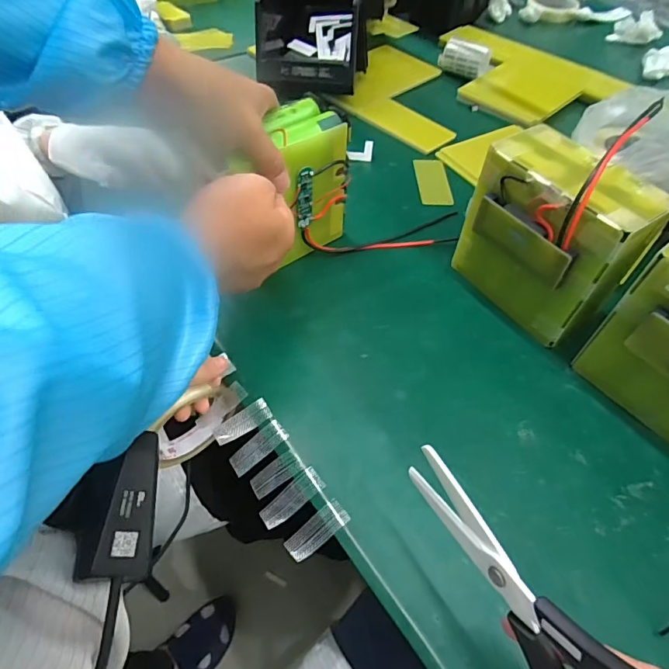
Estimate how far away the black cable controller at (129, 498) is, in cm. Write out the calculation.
Edges: (144, 432), (133, 582)
Physical span ≈ 7.8 cm
Apparent span = √((144 - 133)² + (582 - 432)²) = 150 px
Focal length ≈ 460 px
Depth = focal length × physical span / apparent span = 460 × 7.8 / 150 = 23.9 cm
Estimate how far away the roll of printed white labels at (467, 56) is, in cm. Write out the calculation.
Edges: (439, 54), (489, 68)
Physical span ≈ 8.7 cm
Apparent span = √((489 - 439)² + (68 - 54)²) = 52 px
Depth = focal length × physical span / apparent span = 460 × 8.7 / 52 = 77.0 cm
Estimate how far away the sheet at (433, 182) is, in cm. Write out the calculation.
Edges: (428, 159), (438, 206)
Physical span ≈ 6.2 cm
Apparent span = √((438 - 428)² + (206 - 159)²) = 48 px
Depth = focal length × physical span / apparent span = 460 × 6.2 / 48 = 59.4 cm
